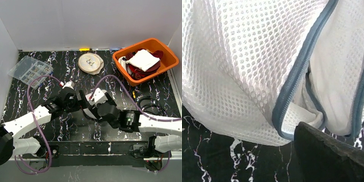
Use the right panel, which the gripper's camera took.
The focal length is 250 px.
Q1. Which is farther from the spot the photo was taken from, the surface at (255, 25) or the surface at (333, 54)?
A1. the surface at (333, 54)

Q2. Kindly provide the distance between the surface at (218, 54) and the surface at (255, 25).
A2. around 1.1 in

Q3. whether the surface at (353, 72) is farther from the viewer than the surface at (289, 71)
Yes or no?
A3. yes

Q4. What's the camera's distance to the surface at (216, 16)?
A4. around 6.1 in

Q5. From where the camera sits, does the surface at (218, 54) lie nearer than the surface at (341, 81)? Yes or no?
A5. yes

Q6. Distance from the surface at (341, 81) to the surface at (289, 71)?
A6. around 2.2 in

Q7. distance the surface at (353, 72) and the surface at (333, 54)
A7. around 0.8 in

